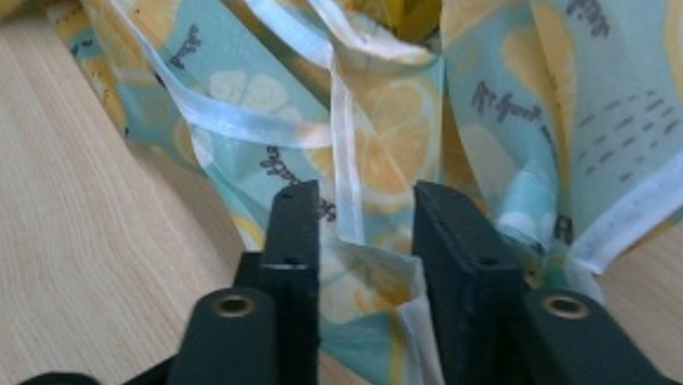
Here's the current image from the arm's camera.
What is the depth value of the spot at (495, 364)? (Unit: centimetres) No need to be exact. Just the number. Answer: 8
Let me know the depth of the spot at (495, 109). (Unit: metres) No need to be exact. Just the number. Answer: 0.13
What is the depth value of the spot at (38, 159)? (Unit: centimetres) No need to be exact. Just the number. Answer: 19
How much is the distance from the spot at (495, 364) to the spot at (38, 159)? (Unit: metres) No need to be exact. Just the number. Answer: 0.19
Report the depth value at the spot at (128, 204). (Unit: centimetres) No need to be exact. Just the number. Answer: 18
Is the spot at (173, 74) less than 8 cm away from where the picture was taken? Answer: no
